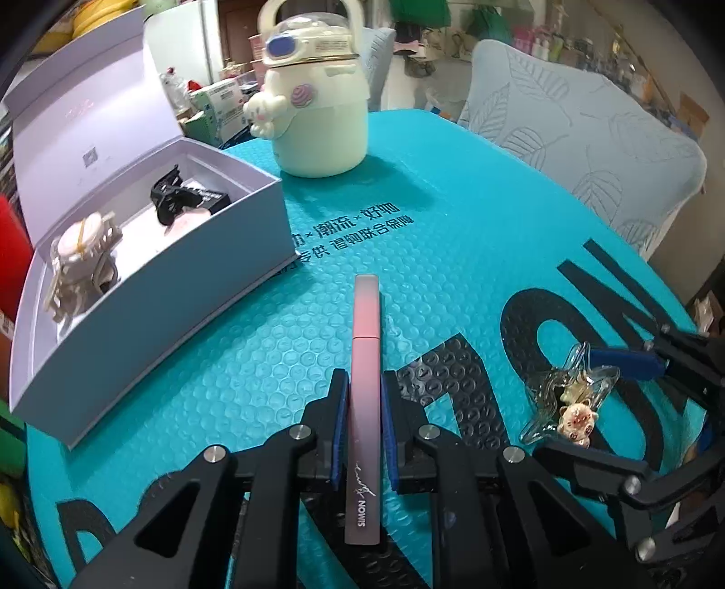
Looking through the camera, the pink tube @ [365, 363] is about 12.0 cm away.
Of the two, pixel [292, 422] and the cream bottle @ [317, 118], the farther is the cream bottle @ [317, 118].
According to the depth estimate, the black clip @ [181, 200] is 17.2 cm from the camera.
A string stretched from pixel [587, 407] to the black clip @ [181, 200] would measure 28.0 cm.
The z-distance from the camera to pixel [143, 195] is 22.2 cm.
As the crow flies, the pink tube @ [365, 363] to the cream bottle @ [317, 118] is 19.0 cm.
